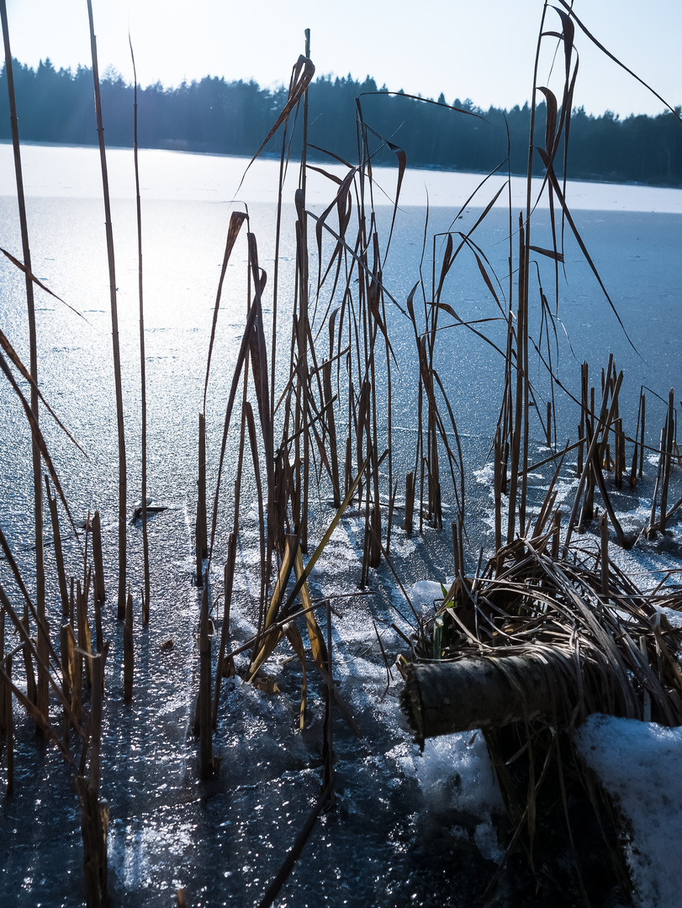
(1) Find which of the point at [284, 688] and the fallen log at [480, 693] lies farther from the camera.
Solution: the point at [284, 688]
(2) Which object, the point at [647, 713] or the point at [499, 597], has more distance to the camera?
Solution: the point at [499, 597]
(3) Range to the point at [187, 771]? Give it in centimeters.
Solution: about 161 cm
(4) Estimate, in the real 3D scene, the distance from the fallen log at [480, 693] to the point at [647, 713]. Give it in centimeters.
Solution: about 27 cm
